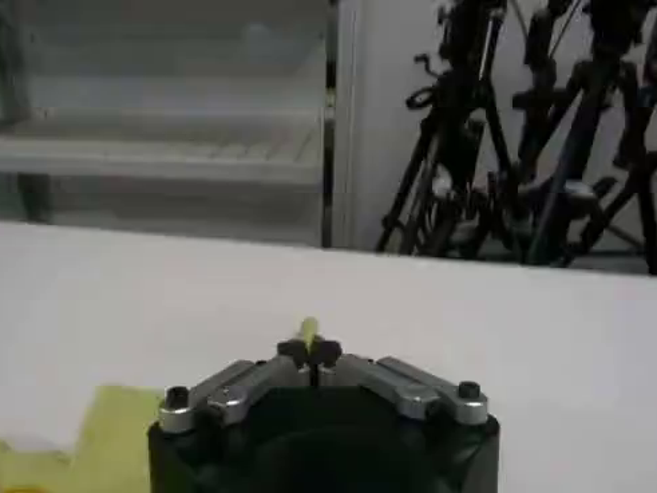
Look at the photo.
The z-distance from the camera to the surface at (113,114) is 120.1 centimeters.
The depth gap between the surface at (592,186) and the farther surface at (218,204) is 23.8 centimeters.
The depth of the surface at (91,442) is 19.6 centimeters.
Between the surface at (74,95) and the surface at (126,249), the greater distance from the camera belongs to the surface at (74,95).
